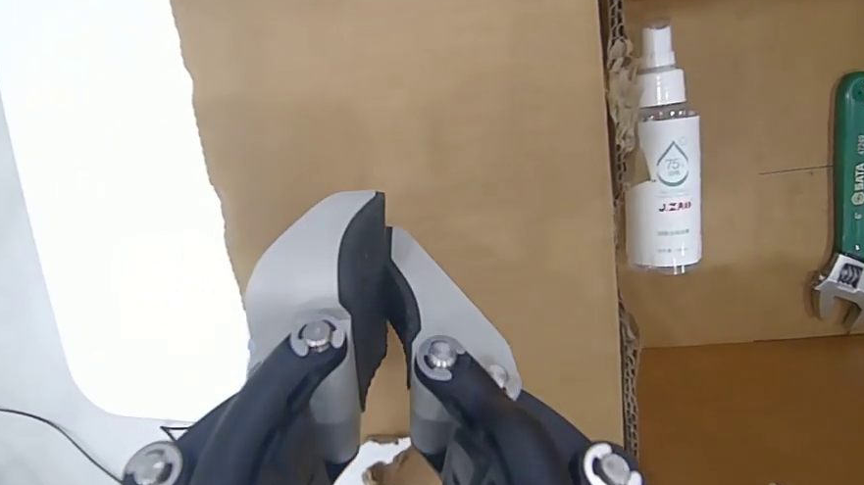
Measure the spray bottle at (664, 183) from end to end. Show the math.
Real size ≈ 13.6 cm
Opposite edges: (664, 23), (664, 271)
Apparent size = 271 − 23 = 248 px
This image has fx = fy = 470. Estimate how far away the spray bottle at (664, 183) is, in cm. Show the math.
Distance = focal length × real size / apparent size = 470 × 13.6 / 248 = 25.8 cm
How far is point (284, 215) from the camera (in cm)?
17.4
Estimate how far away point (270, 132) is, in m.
0.167
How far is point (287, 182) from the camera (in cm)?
17.0
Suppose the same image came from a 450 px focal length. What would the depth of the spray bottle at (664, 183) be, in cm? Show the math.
Distance = focal length × real size / apparent size = 450 × 13.6 / 248 = 24.7 cm
